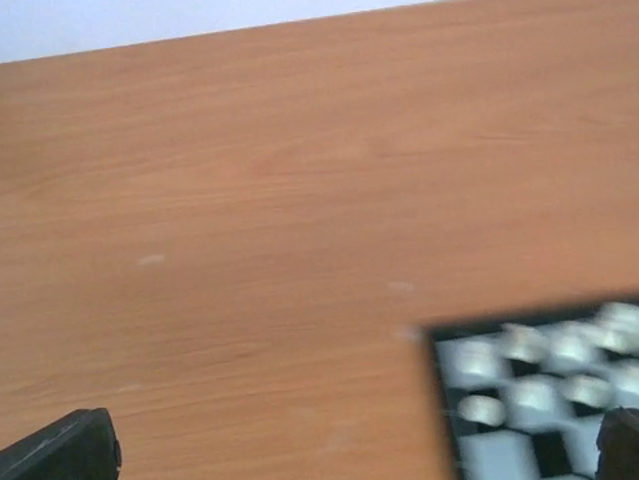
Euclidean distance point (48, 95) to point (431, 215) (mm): 425
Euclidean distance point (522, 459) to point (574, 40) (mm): 418
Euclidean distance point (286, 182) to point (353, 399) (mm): 201
